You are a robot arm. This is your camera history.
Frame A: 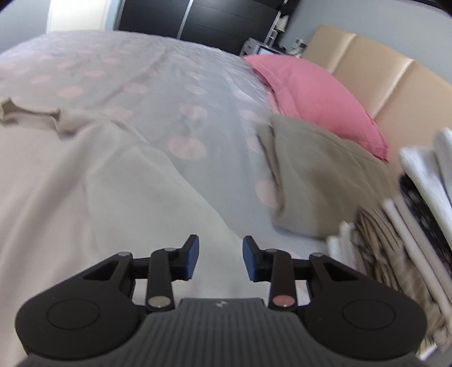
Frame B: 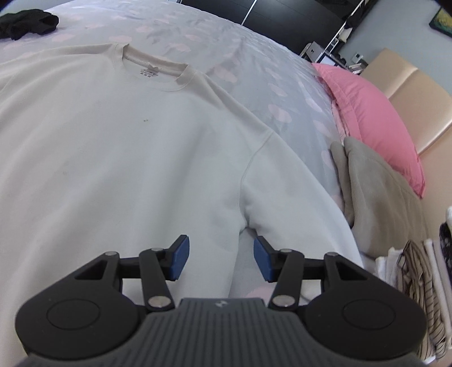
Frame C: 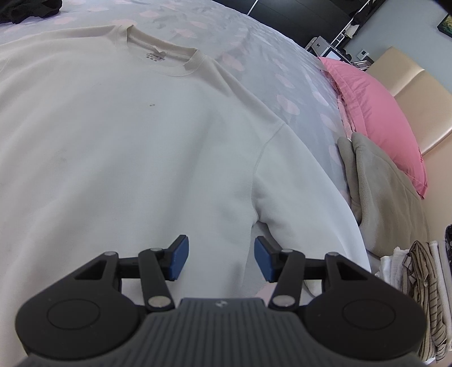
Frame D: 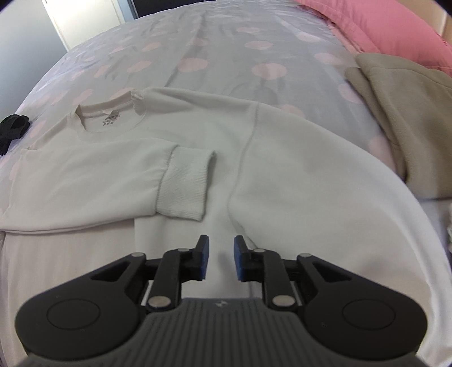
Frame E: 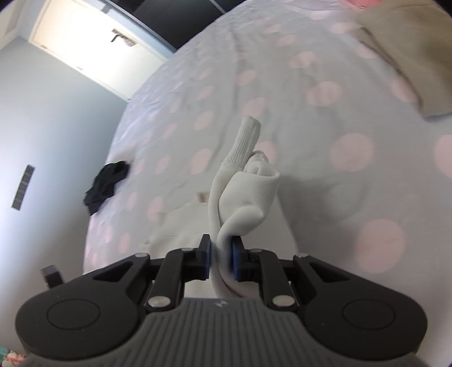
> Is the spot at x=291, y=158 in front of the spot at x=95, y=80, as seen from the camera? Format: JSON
{"answer": true}
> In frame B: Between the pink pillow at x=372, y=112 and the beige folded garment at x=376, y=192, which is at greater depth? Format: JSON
{"answer": "pink pillow"}
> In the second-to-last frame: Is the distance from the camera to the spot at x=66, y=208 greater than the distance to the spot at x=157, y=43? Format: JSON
{"answer": false}
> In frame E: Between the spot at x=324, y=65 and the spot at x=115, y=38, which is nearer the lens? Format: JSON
{"answer": "spot at x=324, y=65"}
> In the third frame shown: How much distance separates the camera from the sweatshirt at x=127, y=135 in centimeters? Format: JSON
{"answer_cm": 23.1}
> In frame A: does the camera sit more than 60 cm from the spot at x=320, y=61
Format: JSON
{"answer": true}
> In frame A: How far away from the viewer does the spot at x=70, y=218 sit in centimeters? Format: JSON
{"answer_cm": 20.6}
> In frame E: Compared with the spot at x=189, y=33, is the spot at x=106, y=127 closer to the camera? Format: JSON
{"answer": false}
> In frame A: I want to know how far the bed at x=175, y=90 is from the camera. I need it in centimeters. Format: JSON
{"answer_cm": 52.0}
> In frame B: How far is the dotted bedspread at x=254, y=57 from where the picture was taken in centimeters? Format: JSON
{"answer_cm": 68.5}
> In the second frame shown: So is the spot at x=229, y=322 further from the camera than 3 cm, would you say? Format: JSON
{"answer": true}
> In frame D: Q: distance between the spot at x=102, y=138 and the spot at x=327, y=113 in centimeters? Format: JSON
{"answer_cm": 38.6}
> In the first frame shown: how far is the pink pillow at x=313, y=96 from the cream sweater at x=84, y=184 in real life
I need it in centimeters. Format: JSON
{"answer_cm": 67.3}
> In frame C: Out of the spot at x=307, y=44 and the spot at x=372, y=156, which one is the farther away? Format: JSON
{"answer": "spot at x=307, y=44"}
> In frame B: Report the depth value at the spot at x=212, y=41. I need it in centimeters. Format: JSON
{"answer_cm": 62.2}
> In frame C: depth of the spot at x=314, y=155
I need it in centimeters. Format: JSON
{"answer_cm": 39.9}
